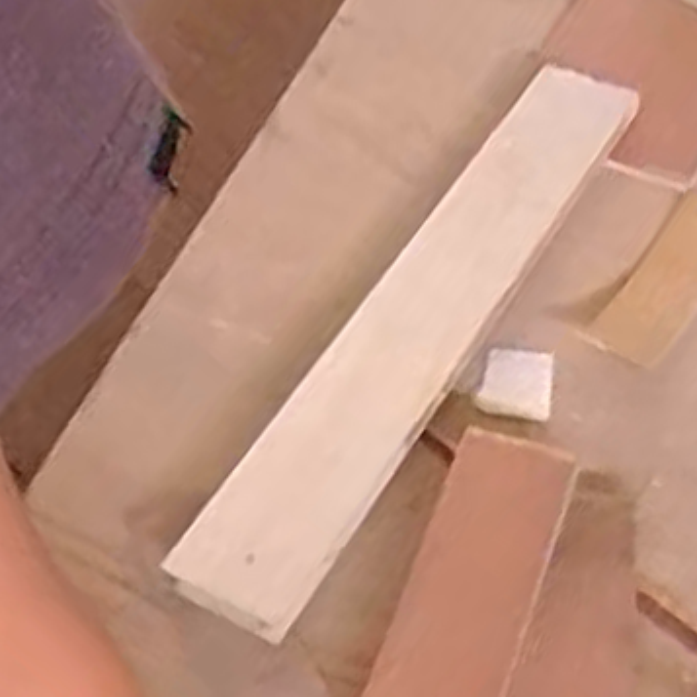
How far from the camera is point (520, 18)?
2.995 ft

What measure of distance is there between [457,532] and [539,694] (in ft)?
0.28

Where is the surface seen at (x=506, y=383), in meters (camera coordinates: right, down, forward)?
(0.085, 0.019, 0.725)

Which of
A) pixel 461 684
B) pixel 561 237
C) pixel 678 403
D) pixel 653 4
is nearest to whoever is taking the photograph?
pixel 461 684

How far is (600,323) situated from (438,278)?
0.09 meters

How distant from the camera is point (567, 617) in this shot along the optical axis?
2.071ft

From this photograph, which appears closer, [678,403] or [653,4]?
[678,403]

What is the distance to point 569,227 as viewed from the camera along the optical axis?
2.582 feet

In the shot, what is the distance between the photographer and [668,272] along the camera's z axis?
75.1 centimetres

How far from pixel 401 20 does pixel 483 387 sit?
12.48 inches

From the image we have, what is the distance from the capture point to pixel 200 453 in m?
0.70

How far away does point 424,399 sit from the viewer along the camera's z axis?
27.77 inches

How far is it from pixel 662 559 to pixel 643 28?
396 mm

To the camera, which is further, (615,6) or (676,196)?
(615,6)

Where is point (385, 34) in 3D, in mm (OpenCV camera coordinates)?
(25, -214, 919)

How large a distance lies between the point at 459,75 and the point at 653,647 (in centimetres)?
42.3

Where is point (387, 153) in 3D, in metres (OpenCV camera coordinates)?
(0.024, -0.121, 0.835)

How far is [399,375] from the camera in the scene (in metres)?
0.72

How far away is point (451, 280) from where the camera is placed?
2.456 ft

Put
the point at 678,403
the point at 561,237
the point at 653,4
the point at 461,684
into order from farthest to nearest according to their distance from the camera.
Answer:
1. the point at 653,4
2. the point at 561,237
3. the point at 678,403
4. the point at 461,684

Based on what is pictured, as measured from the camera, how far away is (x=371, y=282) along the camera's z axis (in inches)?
30.58

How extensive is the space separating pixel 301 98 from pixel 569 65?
18.1 centimetres

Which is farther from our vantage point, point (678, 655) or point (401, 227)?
point (401, 227)
